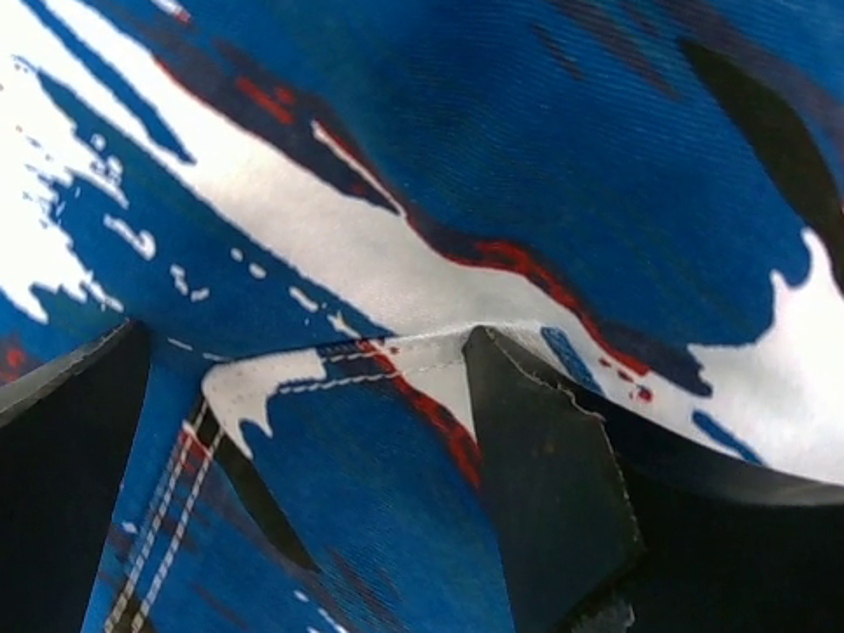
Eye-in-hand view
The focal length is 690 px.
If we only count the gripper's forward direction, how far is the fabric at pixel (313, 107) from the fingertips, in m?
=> 0.014
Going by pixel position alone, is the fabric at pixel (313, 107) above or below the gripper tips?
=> above
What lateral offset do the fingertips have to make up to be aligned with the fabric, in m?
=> 0.003 right
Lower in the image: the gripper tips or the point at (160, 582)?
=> the point at (160, 582)
